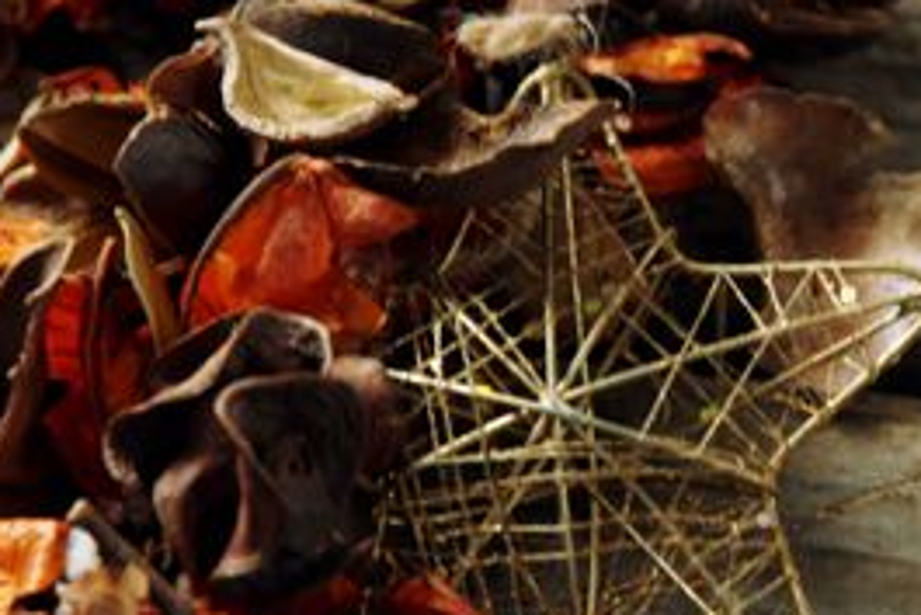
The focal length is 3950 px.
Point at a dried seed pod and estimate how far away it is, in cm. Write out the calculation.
Position in the image: (474, 151)
Edges: (352, 171), (602, 126)
Size in the image = √((602 - 352)² + (171 - 126)²) = 254 px
Actual size ≈ 3.2 cm
Distance = focal length · actual size / size in the image = 3950 · 3.2 / 254 = 49.8 cm
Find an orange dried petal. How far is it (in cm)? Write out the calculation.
Position in the image: (297, 248)
Edges: (185, 290), (411, 213)
Size in the image = √((411 - 185)² + (290 - 213)²) = 239 px
Actual size ≈ 3.0 cm
Distance = focal length · actual size / size in the image = 3950 · 3.0 / 239 = 49.6 cm
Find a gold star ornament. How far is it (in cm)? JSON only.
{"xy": [634, 429], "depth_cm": 52.8}
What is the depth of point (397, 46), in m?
0.501
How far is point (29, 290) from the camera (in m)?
0.492
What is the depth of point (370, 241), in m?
0.501
